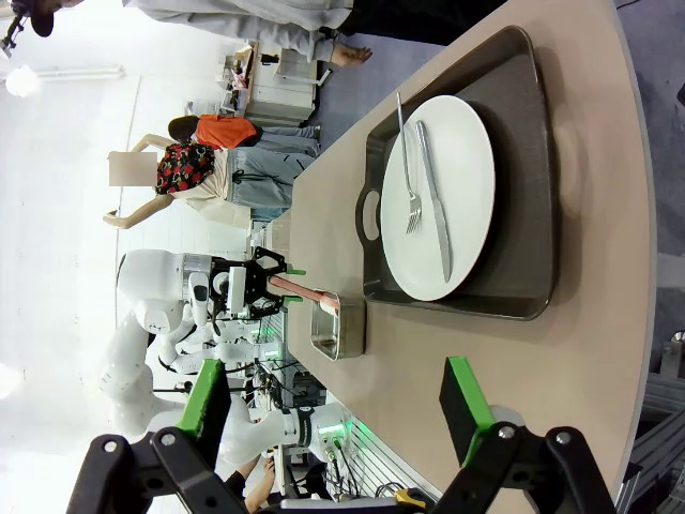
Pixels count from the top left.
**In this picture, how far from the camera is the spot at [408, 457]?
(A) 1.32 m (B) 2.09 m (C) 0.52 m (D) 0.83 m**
(C)

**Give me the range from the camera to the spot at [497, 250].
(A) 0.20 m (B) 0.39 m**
(B)

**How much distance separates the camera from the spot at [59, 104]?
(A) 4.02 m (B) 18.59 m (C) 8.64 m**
(A)

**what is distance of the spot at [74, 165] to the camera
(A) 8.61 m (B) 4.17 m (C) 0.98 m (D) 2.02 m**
(B)

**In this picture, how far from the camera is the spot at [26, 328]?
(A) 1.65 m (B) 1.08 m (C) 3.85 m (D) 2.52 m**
(C)

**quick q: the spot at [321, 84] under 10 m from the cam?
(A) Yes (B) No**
(A)

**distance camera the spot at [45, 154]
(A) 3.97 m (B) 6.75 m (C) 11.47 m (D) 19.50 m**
(A)

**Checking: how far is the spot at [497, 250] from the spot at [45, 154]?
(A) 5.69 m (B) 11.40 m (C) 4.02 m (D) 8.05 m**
(A)

